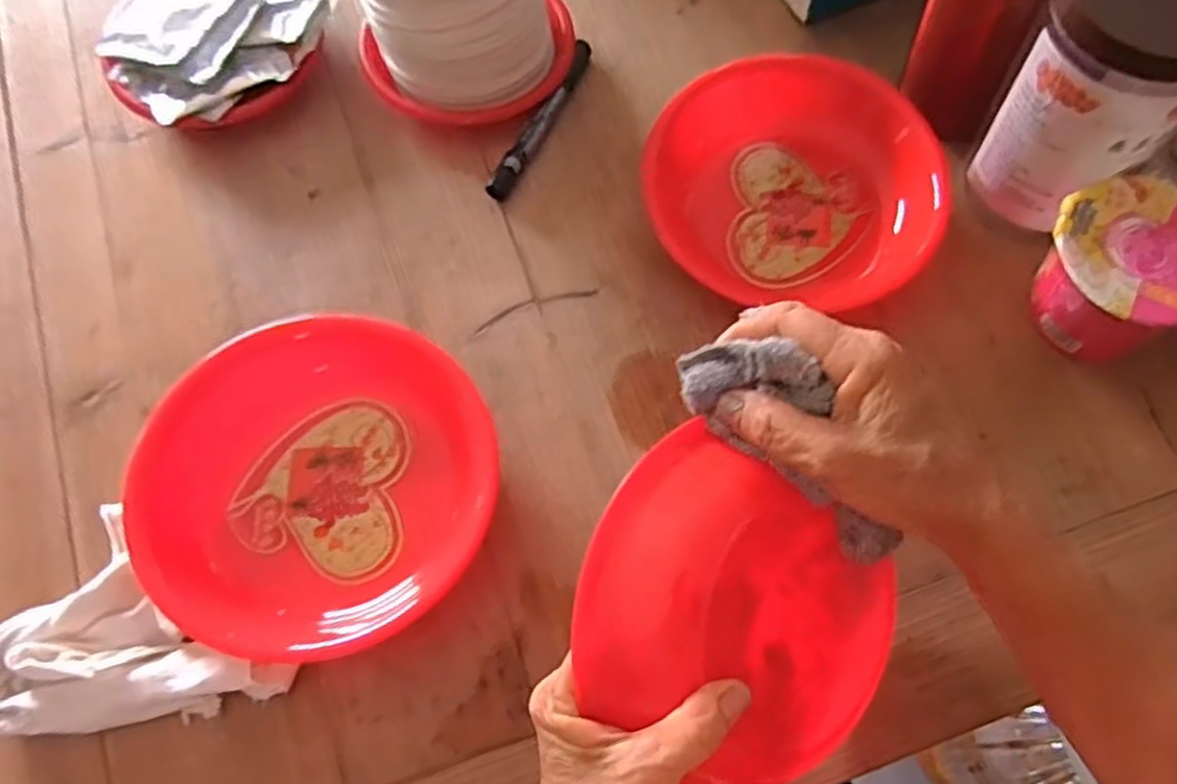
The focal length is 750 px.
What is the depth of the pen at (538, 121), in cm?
51.9
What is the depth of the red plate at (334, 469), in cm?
42.4
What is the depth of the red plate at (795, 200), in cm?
48.6
